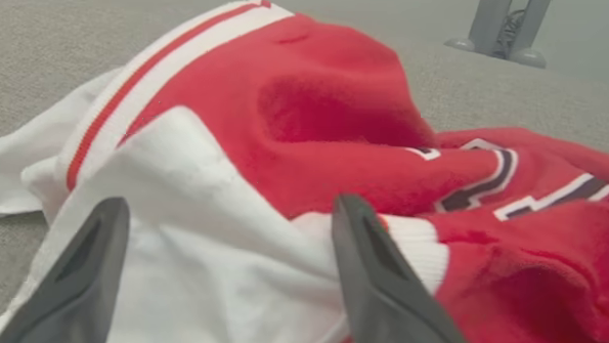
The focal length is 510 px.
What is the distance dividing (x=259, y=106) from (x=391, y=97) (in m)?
0.042

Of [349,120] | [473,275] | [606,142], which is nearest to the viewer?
[473,275]

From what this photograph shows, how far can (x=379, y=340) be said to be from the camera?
8.4 cm

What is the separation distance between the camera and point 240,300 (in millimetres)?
105

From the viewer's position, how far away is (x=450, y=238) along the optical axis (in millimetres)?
117

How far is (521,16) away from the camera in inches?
22.82

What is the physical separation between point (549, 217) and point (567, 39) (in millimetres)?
521

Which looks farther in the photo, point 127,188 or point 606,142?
point 606,142

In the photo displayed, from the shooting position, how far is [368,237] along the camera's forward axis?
0.317 ft

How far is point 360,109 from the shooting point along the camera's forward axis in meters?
0.140

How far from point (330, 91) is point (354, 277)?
0.188ft

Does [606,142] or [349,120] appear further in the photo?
[606,142]

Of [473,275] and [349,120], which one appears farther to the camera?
[349,120]

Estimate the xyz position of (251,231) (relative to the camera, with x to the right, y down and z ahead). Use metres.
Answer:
(-0.011, 0.013, 0.106)

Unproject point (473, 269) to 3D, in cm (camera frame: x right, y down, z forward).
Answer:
(3.5, 2.0, 11.2)

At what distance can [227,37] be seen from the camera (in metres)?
0.135

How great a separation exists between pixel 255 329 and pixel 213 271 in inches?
0.58

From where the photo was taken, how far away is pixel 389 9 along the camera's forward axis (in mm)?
605

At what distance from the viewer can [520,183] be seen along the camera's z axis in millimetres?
147

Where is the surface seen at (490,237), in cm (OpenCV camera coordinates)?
(4.0, 1.4, 11.7)

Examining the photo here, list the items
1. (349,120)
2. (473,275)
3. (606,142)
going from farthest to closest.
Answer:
(606,142) > (349,120) > (473,275)

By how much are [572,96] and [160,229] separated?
273mm

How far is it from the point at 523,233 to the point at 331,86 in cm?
5.7
